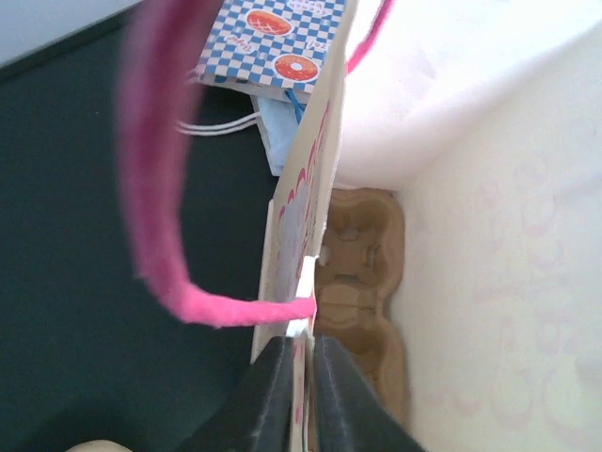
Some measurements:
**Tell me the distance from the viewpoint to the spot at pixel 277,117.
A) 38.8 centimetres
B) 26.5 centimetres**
A)

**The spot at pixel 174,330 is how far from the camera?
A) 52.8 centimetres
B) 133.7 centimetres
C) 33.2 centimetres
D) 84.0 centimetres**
C)

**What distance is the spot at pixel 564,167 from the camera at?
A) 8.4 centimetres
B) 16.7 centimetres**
B)

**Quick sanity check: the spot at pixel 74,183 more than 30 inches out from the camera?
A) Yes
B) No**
B)

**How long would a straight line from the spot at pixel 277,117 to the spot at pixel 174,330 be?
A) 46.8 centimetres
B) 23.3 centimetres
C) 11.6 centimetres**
B)

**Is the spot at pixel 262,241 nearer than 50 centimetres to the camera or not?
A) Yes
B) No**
A)

